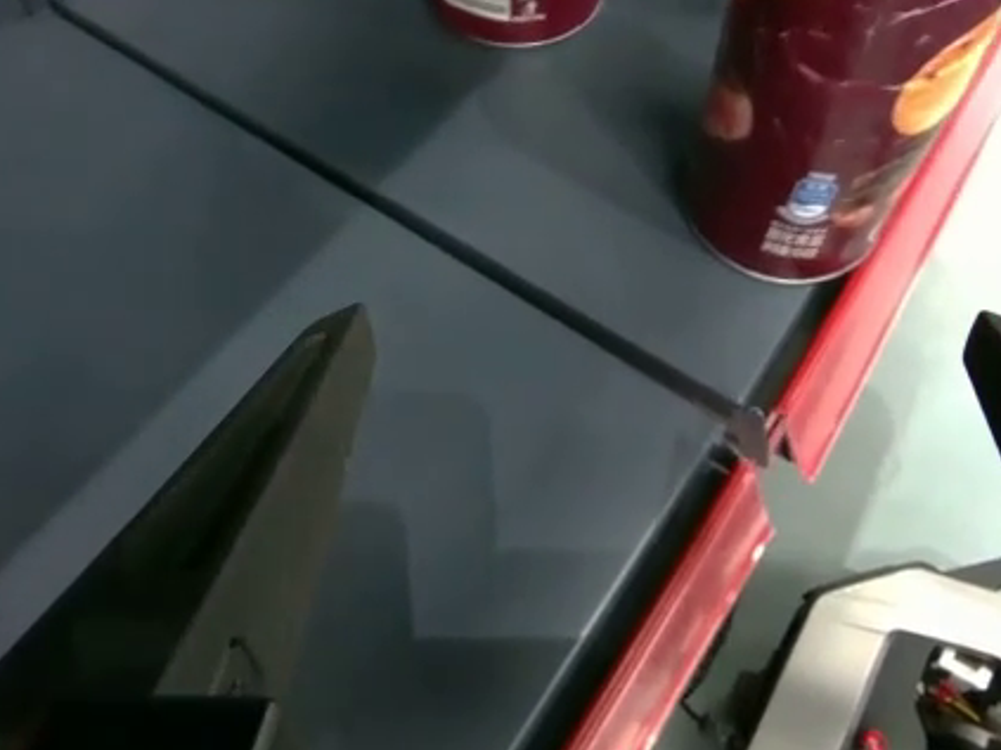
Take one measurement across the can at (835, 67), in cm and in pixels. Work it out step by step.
Physical size ≈ 6.0 cm
Opposite edges: (729, 9), (938, 125)
Size in pixels = √((938 - 729)² + (125 - 9)²) = 239 px
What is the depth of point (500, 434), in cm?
22.2
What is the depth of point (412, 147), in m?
0.266
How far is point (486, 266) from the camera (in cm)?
24.8
